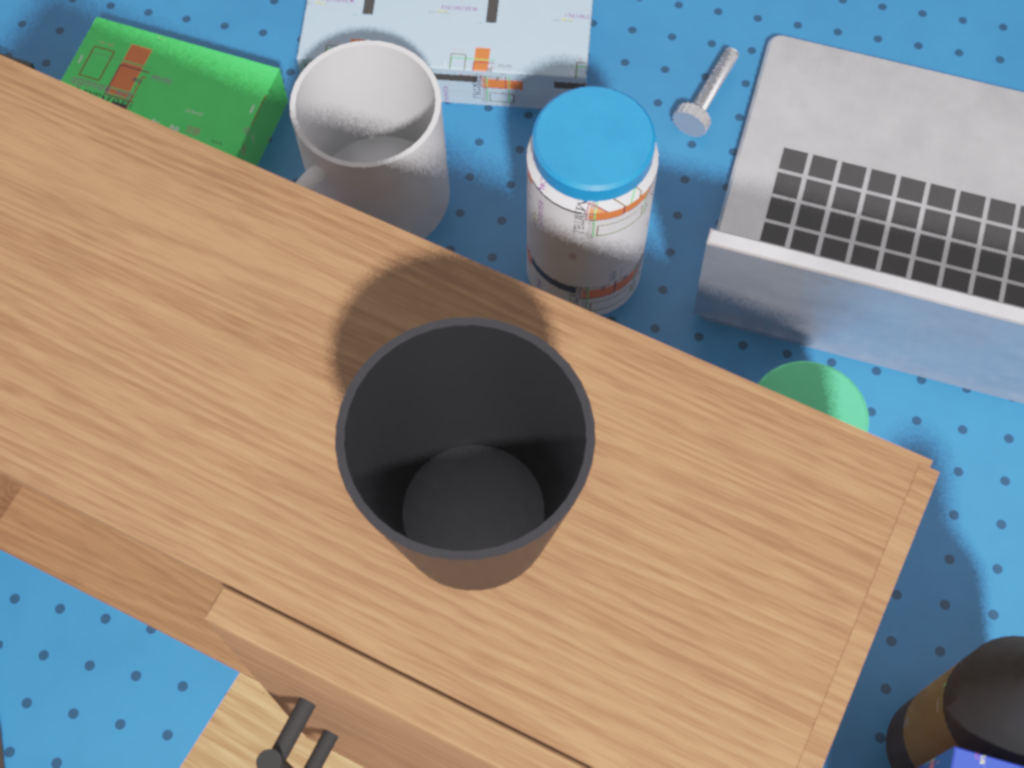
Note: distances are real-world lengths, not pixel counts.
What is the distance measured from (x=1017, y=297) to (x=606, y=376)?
40.8cm

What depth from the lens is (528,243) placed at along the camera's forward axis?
83.9cm

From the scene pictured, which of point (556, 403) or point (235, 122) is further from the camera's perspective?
point (235, 122)

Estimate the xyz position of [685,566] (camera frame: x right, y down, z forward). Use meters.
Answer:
(0.065, 0.068, 0.530)

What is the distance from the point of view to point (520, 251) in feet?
2.930

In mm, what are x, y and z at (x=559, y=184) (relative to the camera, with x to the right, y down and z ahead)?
(25, -105, 742)

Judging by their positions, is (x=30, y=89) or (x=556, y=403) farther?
(x=30, y=89)

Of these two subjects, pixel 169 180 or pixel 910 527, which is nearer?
pixel 910 527

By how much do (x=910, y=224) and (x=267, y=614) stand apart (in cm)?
52.8

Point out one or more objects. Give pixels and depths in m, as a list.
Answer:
- mug (374, 124): 0.910 m
- cup (466, 447): 0.546 m

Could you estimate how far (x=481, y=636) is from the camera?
0.520 meters

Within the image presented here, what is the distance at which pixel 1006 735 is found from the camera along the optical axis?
62.0 centimetres

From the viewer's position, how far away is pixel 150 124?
0.610 m

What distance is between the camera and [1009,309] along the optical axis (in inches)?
25.79

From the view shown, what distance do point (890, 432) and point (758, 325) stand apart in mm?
101

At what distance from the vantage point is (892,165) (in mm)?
902

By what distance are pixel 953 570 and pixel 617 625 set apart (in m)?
0.358

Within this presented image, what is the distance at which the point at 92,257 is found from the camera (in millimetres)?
585
